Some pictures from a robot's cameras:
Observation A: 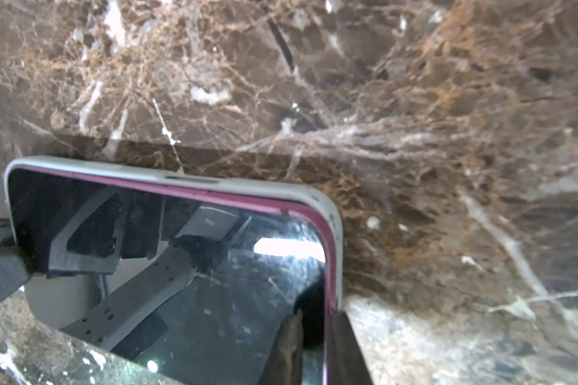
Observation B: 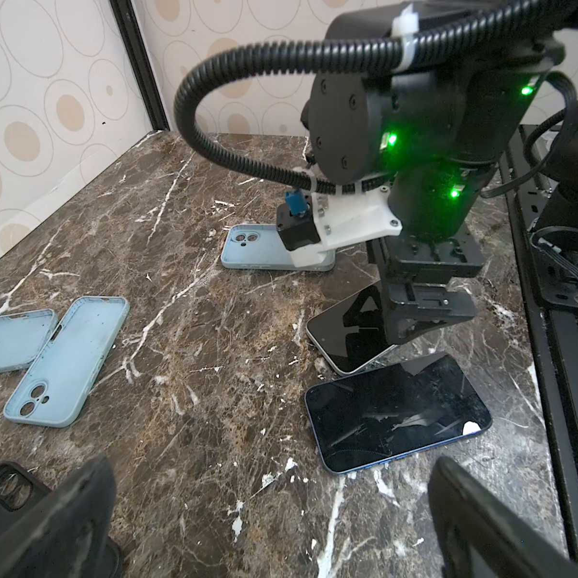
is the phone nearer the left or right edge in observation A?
Left.

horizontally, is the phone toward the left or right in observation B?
Right.

